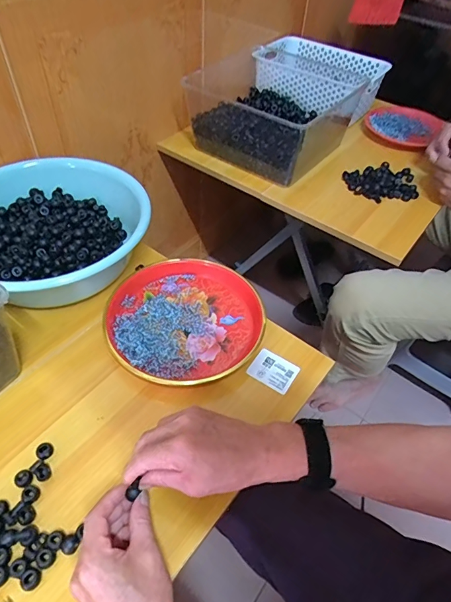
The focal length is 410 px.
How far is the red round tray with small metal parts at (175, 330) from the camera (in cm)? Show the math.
Endpoints: (104, 319), (266, 319)
Physical span ≈ 23.4 cm
Apparent span = 266 − 104 = 162 px
Distance = focal length × physical span ÷ apparent span = 410 × 23.4 ÷ 162 = 59.2 cm
